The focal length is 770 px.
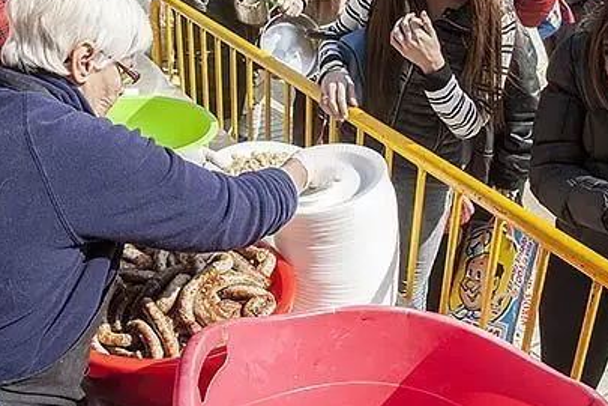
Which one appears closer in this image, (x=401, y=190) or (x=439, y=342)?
(x=439, y=342)

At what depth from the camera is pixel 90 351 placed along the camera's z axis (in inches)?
76.0

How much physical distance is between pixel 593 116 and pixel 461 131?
0.47m

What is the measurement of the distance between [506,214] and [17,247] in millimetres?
1240

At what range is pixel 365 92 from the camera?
2.88 metres

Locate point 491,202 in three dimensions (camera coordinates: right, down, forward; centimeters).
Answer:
(51, 0, 209)

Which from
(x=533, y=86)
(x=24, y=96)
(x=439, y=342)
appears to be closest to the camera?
(x=24, y=96)

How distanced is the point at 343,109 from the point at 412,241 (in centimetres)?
53

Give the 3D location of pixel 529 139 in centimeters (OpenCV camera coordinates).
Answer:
(83, -24, 283)

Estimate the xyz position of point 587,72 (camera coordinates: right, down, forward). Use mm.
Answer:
(839, -385, 2269)

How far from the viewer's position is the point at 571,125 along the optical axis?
237 centimetres

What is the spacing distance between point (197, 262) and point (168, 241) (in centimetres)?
69

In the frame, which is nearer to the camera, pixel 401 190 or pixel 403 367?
pixel 403 367

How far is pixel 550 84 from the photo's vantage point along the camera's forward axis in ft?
7.93

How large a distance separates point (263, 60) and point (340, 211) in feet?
4.44

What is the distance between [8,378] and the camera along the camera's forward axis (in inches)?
63.1

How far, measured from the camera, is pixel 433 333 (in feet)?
5.94

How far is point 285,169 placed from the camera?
2.06 meters

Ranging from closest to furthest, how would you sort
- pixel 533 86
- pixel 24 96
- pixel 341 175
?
pixel 24 96 → pixel 341 175 → pixel 533 86

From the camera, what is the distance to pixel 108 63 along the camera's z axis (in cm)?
161

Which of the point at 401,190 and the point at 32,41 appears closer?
the point at 32,41

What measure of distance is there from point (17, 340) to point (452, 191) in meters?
1.44

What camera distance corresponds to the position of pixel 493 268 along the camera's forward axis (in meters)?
2.33
